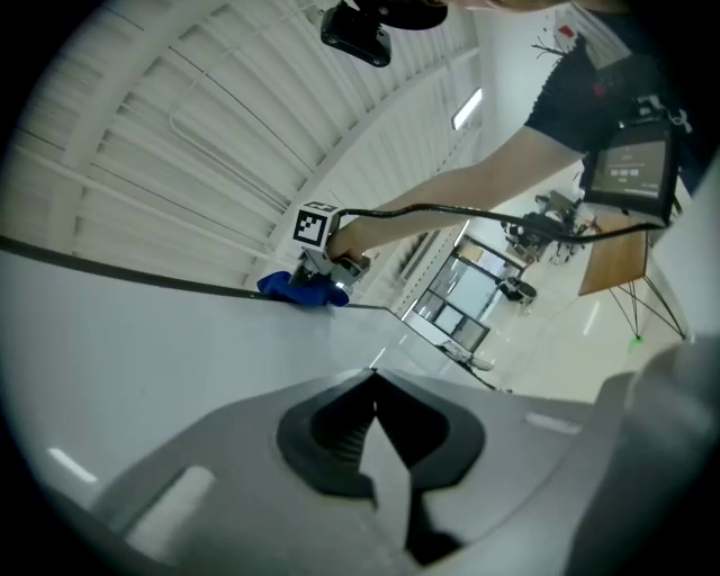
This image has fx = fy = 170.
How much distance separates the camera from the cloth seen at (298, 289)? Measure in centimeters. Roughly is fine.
31cm
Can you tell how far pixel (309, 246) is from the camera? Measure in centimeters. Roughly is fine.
27cm
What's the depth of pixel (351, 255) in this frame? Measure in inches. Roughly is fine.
12in
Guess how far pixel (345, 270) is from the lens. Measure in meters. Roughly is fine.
0.31m
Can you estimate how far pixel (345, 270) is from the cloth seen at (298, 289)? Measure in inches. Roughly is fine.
4in
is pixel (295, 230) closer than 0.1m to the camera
no
